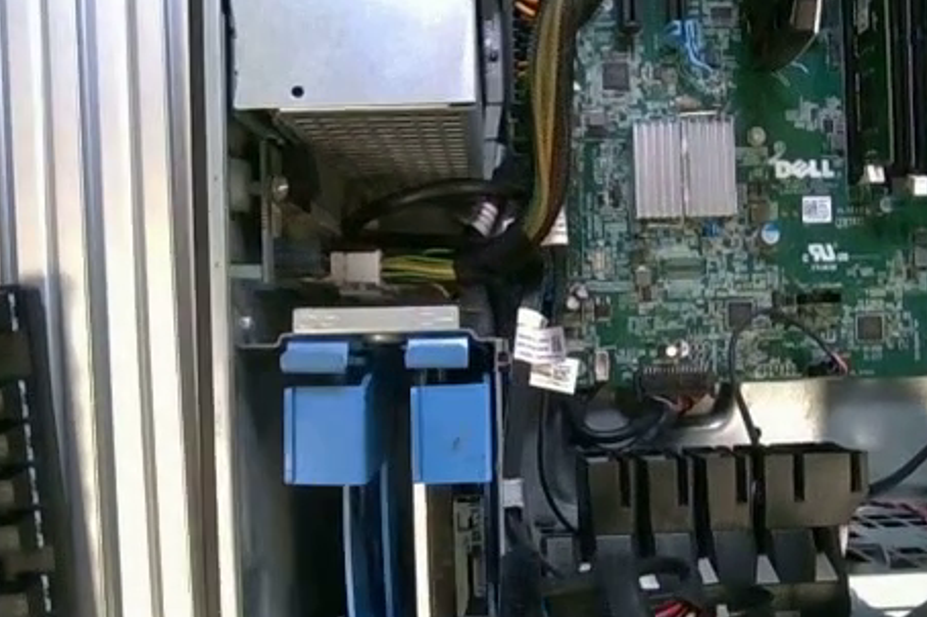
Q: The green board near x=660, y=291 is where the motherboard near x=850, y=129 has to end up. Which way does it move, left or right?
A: left
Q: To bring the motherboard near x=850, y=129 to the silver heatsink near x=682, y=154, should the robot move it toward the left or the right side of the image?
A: left
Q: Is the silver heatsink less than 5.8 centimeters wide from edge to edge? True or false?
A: true
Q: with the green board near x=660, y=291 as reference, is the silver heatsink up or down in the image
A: up
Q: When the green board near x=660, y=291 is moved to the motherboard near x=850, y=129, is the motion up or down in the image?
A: up
